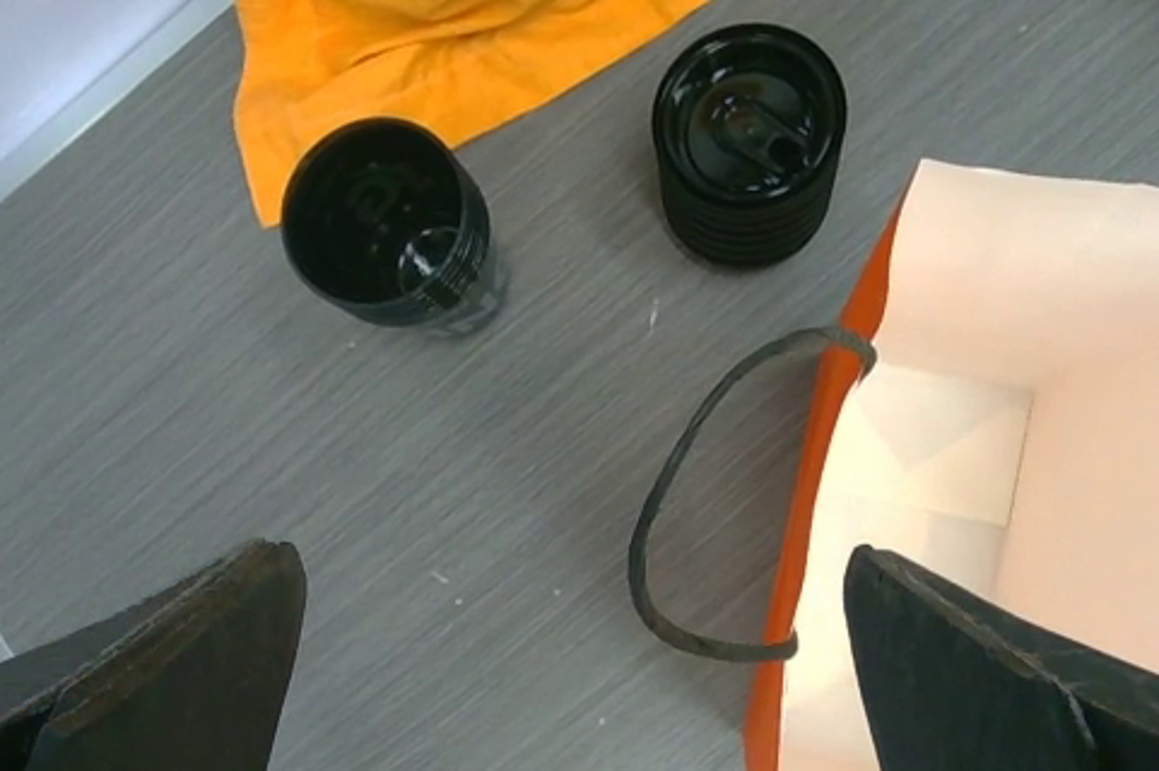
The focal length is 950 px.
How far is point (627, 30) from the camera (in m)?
0.55
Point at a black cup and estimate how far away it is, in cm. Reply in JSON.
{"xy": [384, 215], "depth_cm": 49.1}
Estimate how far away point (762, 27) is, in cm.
43.8
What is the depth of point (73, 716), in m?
0.08
